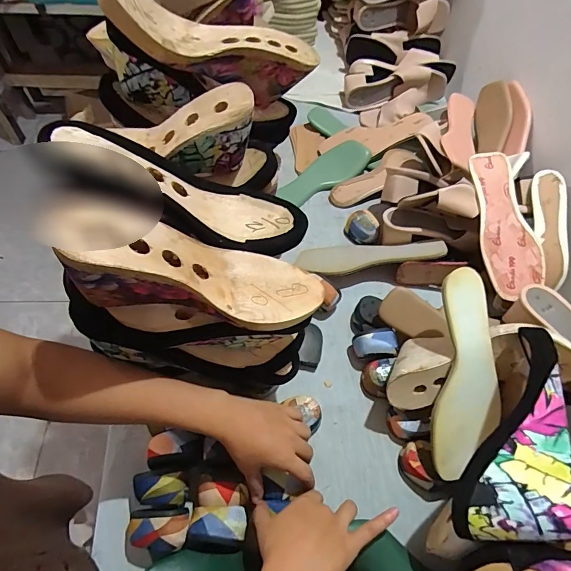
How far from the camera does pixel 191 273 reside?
0.343m

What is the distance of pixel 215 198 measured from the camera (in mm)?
425

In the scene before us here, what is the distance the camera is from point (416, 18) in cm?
90.2

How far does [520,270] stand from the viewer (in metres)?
0.575

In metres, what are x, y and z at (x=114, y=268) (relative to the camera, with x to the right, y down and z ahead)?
(-0.122, -0.012, 0.280)

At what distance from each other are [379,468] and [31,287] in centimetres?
140.9

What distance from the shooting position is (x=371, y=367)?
550mm

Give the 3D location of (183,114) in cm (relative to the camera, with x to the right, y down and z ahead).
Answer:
(-11.3, -19.0, 43.7)

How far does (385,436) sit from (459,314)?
0.195 meters

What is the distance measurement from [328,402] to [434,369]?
0.158 m

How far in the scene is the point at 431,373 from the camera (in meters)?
0.473

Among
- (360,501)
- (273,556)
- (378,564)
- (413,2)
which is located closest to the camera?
(273,556)

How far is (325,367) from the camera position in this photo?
0.582 meters

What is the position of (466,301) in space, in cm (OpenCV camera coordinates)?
(21.6, 1.9, 47.1)

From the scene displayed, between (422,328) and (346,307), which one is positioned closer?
(422,328)

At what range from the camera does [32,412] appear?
0.354 meters

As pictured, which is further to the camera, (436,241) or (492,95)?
(492,95)

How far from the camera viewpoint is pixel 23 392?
337 millimetres

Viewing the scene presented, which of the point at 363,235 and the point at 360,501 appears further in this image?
the point at 363,235

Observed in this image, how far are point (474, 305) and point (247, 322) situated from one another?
28.5 centimetres

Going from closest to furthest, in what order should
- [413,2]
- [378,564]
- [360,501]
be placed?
[378,564] < [360,501] < [413,2]

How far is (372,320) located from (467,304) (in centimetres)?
15.0

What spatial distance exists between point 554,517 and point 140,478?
0.397 metres
